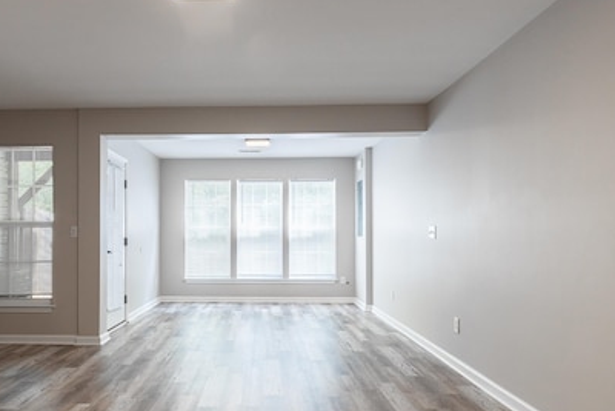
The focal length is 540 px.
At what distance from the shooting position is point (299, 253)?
942 cm

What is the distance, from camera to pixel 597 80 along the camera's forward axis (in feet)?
9.58

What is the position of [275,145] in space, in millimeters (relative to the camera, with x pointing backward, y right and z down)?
(-8092, -486, -877)

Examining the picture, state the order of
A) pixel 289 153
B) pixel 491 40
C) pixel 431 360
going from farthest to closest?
pixel 289 153, pixel 431 360, pixel 491 40

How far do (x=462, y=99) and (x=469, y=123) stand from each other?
11.5 inches

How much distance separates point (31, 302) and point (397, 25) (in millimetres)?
4519

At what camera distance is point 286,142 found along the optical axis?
789cm

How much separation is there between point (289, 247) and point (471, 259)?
17.1 feet

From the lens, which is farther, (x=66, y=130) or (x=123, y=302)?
(x=123, y=302)

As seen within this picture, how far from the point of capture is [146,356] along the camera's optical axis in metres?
4.93

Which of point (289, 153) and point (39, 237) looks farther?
point (289, 153)

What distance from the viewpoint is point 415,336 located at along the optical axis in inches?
233

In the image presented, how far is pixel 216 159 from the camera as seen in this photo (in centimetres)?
938

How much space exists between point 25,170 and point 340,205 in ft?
17.4

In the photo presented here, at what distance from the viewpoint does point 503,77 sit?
3.98 meters

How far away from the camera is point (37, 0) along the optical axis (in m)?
3.00

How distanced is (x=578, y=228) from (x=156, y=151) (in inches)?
266

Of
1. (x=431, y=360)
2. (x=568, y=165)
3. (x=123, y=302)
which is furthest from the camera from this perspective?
(x=123, y=302)

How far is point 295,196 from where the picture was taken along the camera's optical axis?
373 inches

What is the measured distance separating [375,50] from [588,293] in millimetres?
2121

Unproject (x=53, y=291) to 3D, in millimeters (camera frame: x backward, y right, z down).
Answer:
(-5453, -2703, 912)

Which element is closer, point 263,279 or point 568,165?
point 568,165

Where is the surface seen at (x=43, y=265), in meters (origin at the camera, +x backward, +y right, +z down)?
(-5.50, -2.82, 0.64)
